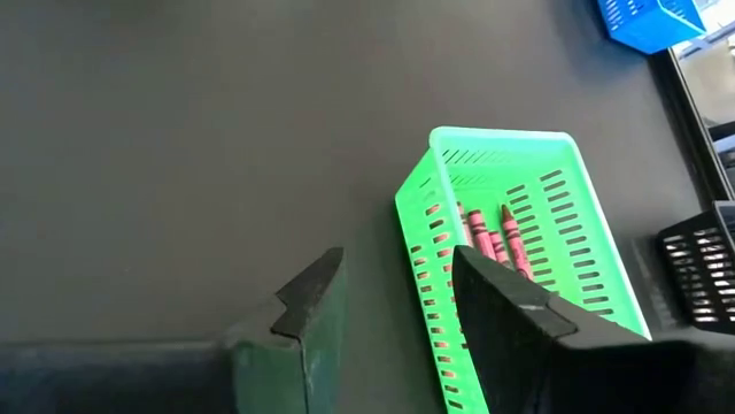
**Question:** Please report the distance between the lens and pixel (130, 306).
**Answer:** 143 mm

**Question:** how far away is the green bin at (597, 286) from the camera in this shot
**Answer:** 211 mm

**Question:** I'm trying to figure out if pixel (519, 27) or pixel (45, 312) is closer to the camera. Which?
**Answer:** Pixel (45, 312)

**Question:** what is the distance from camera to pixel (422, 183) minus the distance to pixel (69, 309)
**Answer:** 50 mm

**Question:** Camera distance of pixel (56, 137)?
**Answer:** 150 mm

